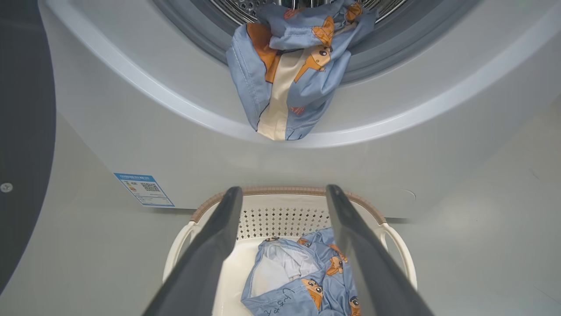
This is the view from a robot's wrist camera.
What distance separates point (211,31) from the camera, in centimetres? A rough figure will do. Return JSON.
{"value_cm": 19}
